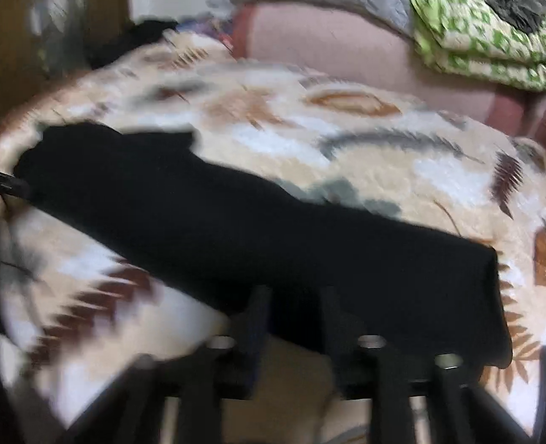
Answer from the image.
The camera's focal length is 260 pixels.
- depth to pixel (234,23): 0.585 m
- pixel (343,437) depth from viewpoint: 0.108 m
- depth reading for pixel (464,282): 0.137 m
